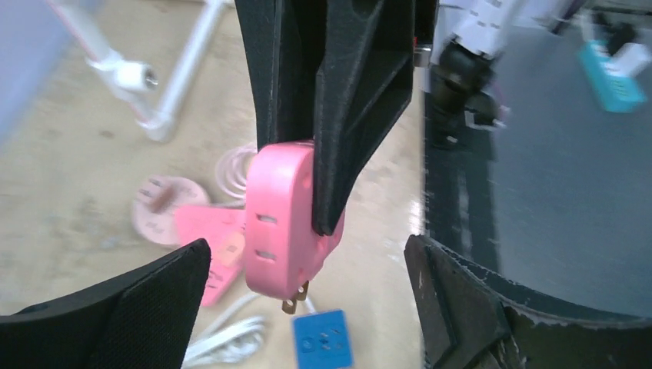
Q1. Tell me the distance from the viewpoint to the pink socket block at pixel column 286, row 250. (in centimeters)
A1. 10.1

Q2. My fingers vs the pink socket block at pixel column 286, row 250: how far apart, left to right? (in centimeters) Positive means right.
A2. -0.6

